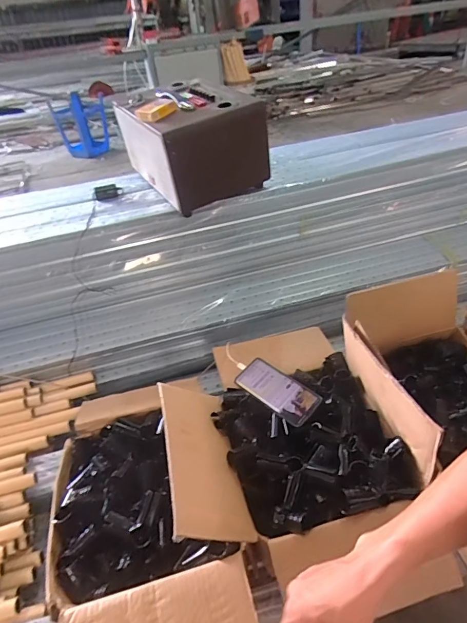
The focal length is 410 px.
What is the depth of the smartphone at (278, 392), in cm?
78.2
